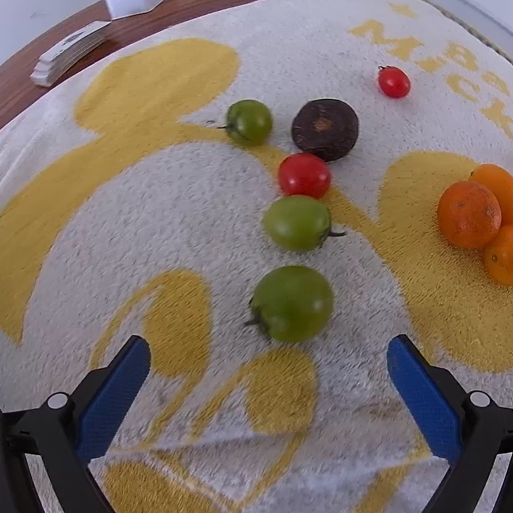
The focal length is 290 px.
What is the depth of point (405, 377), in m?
0.09
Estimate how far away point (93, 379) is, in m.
0.08
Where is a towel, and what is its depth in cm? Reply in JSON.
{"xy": [108, 216], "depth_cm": 16.0}
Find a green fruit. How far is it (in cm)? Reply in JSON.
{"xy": [292, 302], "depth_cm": 11.2}
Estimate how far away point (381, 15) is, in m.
0.26
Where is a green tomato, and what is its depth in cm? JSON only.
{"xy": [249, 118], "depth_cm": 15.6}
